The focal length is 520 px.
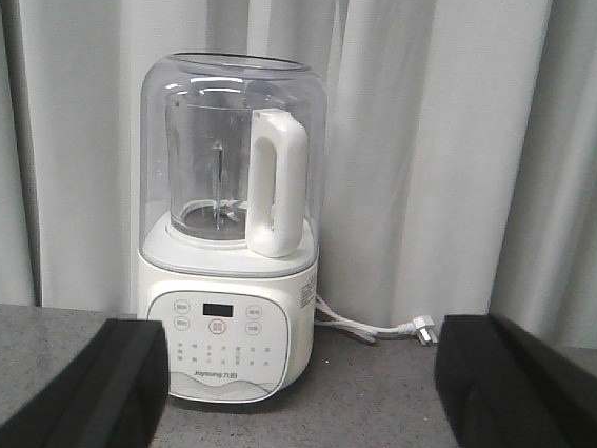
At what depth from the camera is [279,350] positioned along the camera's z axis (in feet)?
1.79

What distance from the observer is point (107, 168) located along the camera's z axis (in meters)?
0.70

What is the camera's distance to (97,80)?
0.66 meters

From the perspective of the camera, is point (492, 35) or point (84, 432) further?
point (492, 35)

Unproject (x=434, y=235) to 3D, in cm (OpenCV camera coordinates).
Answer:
(18.5, 1.5, 71.2)

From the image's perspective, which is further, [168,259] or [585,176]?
[585,176]

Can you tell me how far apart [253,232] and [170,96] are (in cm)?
16.4

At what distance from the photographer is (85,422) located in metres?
0.07

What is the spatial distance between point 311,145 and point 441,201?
24.5cm

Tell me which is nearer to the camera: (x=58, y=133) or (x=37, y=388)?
(x=37, y=388)

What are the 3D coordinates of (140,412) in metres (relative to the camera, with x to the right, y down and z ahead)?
(-0.026, 0.031, 0.089)

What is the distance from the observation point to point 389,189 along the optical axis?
0.69m

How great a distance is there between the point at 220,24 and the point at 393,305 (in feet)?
1.44

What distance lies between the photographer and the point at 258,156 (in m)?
0.53

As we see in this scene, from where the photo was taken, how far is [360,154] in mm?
671

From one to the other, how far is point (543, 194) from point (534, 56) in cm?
18.0

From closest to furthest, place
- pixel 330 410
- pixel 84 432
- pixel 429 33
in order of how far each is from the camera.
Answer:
pixel 84 432 < pixel 330 410 < pixel 429 33

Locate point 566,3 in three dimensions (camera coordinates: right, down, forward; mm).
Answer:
(317, -261, 616)

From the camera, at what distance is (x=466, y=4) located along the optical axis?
0.62 m

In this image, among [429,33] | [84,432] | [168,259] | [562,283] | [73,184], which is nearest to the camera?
[84,432]

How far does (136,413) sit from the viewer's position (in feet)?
0.28

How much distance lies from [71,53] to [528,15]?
543 millimetres

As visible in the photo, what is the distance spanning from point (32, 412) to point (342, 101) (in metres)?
0.60
